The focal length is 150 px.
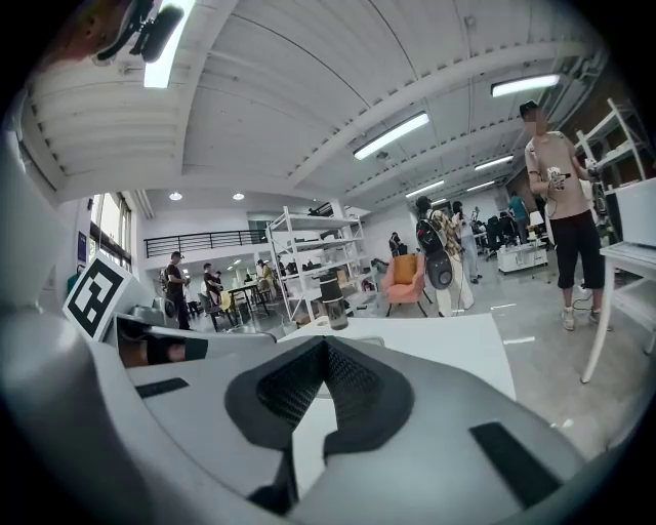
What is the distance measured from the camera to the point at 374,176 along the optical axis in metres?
3.614

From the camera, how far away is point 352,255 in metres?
3.309

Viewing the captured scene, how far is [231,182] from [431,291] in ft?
13.511

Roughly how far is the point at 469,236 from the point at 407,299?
6.247ft

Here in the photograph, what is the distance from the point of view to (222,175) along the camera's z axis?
6.713 feet

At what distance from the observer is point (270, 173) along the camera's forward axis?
2598 mm

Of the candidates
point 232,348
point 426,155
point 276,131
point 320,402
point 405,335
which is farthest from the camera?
point 426,155

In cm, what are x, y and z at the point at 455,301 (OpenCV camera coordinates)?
(202.9, 65.3, 196.7)

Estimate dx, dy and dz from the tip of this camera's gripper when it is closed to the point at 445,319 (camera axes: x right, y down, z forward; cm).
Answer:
(43.2, 15.8, 34.6)

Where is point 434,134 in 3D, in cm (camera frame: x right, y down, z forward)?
(206.9, -241.2, 211.2)

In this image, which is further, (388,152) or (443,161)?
(443,161)

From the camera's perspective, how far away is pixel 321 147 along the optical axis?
2178 mm

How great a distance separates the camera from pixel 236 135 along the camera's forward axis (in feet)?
5.004

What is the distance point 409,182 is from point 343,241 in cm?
327.0

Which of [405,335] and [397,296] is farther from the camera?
[397,296]

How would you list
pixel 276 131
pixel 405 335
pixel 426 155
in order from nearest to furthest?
pixel 405 335
pixel 276 131
pixel 426 155

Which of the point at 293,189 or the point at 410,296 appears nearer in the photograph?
the point at 410,296

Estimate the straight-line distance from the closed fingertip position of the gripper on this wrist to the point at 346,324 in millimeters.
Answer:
597

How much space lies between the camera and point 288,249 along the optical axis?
2.259 meters

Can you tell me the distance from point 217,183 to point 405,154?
12.103 feet

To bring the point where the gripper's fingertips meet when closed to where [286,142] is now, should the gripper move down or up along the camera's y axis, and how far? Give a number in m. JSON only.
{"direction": "up", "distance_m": 1.818}

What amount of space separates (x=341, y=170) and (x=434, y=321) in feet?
11.196

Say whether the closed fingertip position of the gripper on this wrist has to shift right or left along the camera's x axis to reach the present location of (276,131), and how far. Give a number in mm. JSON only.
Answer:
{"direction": "left", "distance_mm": 672}

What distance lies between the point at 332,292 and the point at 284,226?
212.2 cm

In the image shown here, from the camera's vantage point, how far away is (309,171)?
2517mm

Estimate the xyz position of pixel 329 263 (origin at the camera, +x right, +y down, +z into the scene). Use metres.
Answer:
(0.059, 0.047, 2.741)

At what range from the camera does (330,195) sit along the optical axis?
149.41 inches
